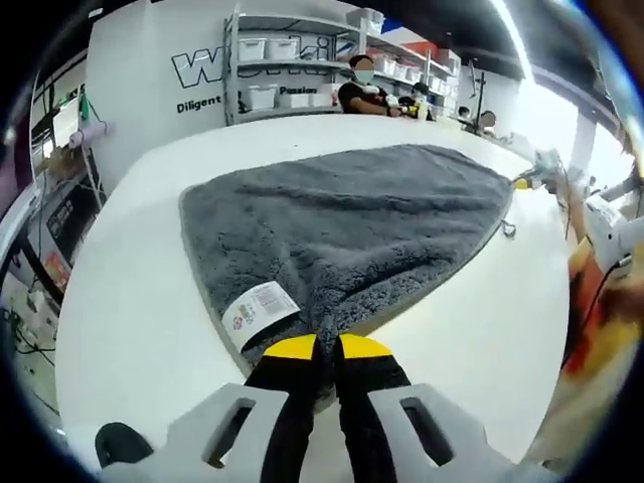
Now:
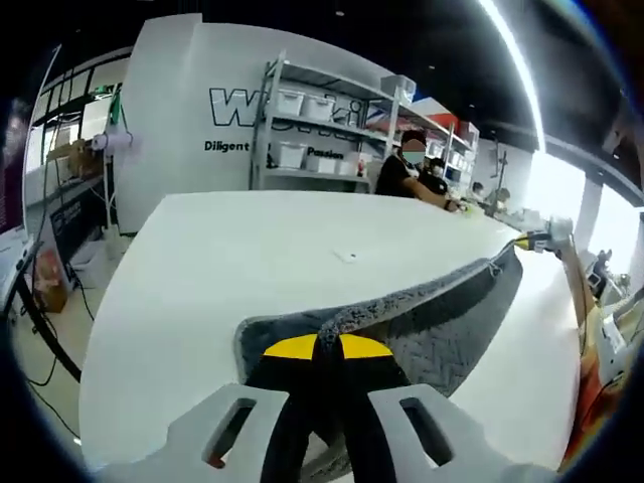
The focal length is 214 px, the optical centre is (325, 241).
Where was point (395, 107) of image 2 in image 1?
[363, 37]
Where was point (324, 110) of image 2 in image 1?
[288, 49]
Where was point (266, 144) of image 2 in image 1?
[235, 92]
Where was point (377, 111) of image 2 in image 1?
[347, 44]
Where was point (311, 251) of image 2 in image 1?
[259, 148]
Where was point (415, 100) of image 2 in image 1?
[385, 30]
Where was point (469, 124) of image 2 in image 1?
[448, 51]
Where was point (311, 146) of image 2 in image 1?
[282, 86]
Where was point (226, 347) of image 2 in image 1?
[174, 208]
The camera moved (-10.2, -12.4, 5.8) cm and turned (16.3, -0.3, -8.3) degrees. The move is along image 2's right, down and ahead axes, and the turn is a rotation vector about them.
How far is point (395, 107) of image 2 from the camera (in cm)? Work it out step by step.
In image 1: (363, 37)
Lens distortion: too large to triangulate
Depth by eye ≈ 216.9 cm
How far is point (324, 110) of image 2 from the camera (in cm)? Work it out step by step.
In image 1: (288, 49)
Lens distortion: too large to triangulate
Depth by eye ≈ 185.4 cm
